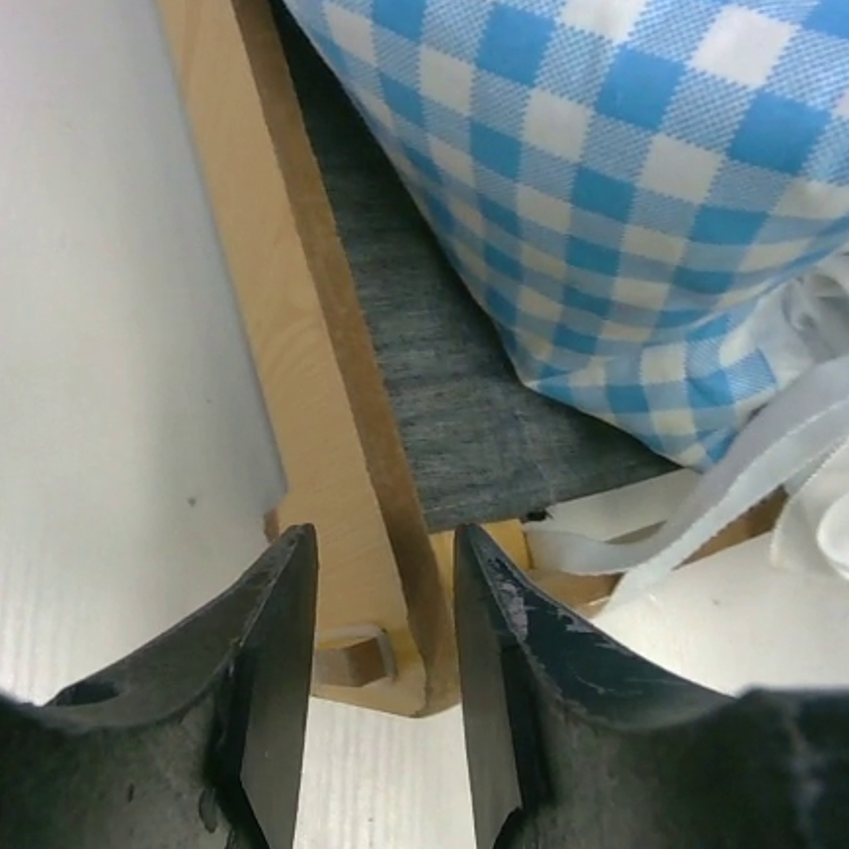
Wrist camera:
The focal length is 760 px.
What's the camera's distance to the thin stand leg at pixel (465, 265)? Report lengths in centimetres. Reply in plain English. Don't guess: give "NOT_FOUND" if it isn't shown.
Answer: NOT_FOUND
